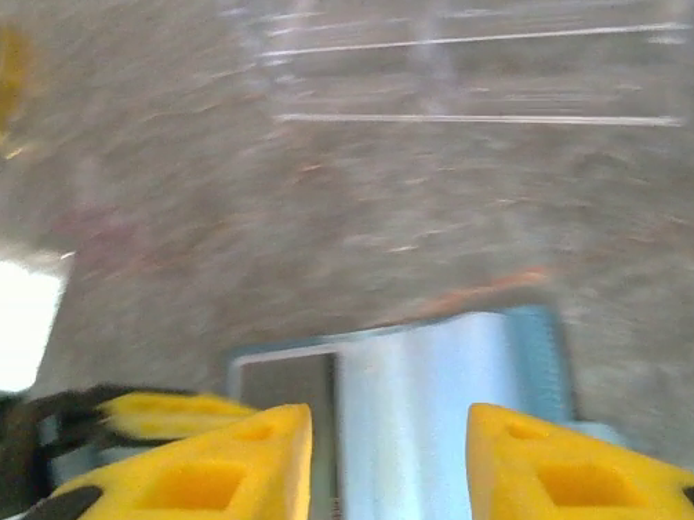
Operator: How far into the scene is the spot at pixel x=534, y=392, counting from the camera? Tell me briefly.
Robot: Looks like 19.2 cm.
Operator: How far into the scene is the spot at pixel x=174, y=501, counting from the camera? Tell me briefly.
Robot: Looks like 7.3 cm.
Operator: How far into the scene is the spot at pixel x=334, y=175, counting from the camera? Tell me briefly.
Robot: Looks like 26.6 cm.
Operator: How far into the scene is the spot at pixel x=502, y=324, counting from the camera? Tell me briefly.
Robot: Looks like 19.9 cm.
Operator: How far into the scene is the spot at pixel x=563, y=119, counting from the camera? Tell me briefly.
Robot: Looks like 21.0 cm.
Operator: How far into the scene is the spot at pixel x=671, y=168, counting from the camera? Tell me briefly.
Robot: Looks like 18.4 cm.
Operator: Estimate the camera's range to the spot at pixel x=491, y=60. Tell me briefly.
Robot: Somewhere near 23.3 cm.
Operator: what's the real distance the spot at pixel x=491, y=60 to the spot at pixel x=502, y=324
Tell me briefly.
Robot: The distance is about 11.9 cm.
